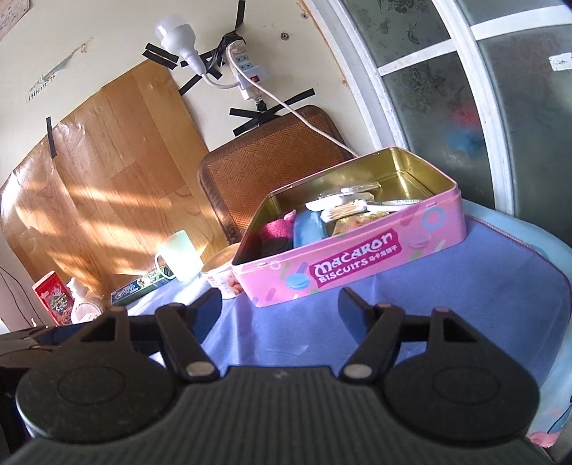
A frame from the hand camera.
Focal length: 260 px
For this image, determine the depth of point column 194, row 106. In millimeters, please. Around 588 millimeters
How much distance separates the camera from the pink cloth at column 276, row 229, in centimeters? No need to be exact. Around 44 centimeters
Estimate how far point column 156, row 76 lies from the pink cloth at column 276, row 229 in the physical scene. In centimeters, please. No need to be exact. Around 50 centimeters
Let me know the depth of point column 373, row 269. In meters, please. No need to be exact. Around 0.30 meters
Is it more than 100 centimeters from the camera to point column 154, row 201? No
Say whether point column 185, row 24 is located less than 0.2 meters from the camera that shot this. No
